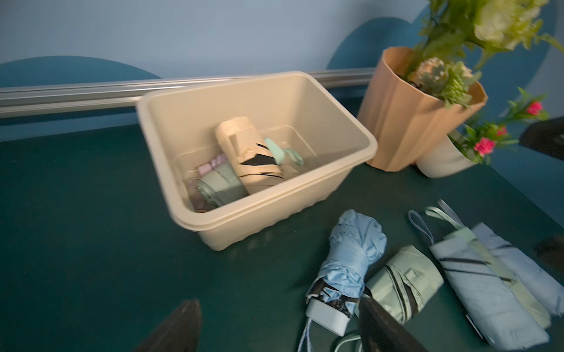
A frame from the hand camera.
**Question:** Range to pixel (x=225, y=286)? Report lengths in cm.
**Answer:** Roughly 28.1 centimetres

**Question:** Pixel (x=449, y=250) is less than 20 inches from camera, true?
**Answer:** Yep

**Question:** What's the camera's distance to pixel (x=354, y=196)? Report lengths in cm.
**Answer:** Roughly 40.7 centimetres

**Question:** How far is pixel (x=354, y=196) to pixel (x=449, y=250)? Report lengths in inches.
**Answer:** Roughly 7.2 inches

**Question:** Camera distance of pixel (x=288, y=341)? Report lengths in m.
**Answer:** Roughly 0.260 metres

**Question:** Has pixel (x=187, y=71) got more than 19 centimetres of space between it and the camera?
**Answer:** Yep

